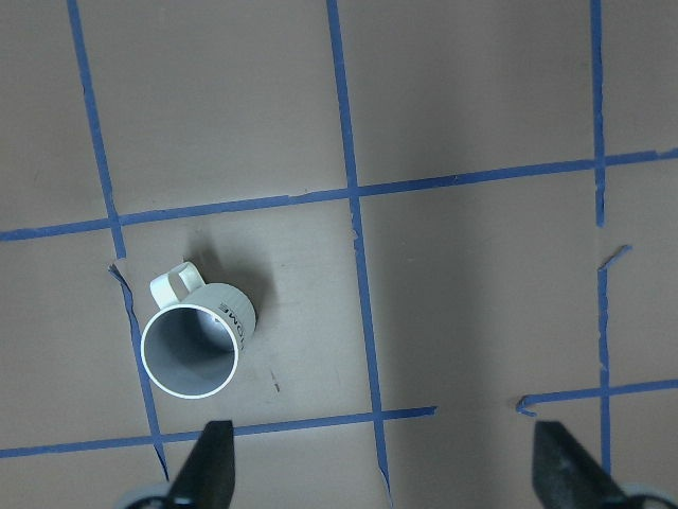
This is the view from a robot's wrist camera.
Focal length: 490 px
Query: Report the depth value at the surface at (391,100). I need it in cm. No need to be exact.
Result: Measured from the camera, the surface at (391,100) is 47 centimetres away.
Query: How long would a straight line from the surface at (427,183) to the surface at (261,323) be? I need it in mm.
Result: Measured in 3D, the distance from the surface at (427,183) to the surface at (261,323) is 221 millimetres.
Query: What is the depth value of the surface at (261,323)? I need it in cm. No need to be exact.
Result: Measured from the camera, the surface at (261,323) is 51 centimetres away.
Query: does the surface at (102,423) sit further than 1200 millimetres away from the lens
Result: No.
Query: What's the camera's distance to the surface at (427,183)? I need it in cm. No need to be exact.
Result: The distance between the lens and the surface at (427,183) is 48 centimetres.
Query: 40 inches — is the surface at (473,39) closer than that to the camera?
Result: Yes.
